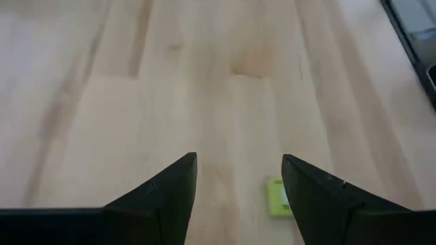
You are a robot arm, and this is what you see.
> How far forward, along the gripper's axis, is the small green box at [276, 197] from the tips of the jaws?
around 3.8 centimeters
> Lateral offset direction of the small green box at [276, 197] relative to the TCP: left or right?
right
> How much up-down offset separates the small green box at [276, 197] from the TCP's approach line in the tool frame?
down by 5.1 centimeters
